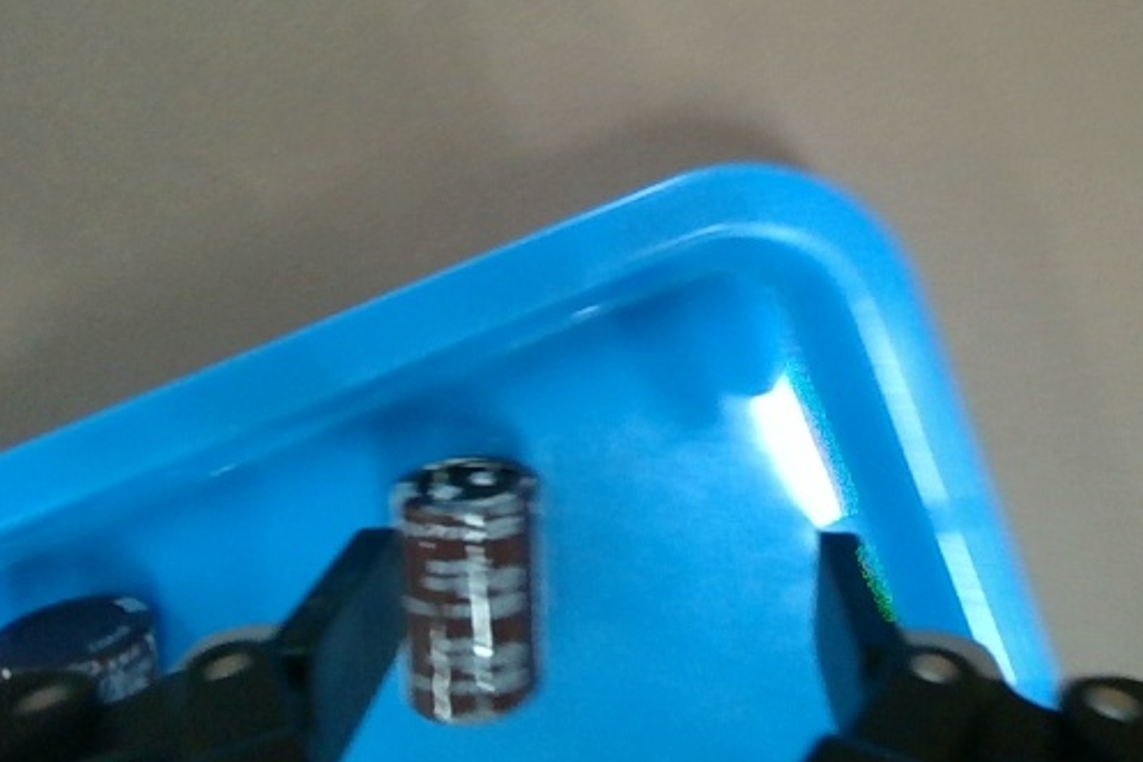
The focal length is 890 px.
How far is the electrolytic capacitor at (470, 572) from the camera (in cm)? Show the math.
Real size ≈ 5.0 cm
Edge pixels: (464, 458), (478, 720)
Size in the image = √((478 - 464)² + (720 - 458)²) = 262 px
Distance = focal length · real size / size in the image = 890 · 5.0 / 262 = 17.0 cm
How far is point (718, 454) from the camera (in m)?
0.201
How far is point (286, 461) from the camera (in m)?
0.193
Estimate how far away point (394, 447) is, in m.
0.195
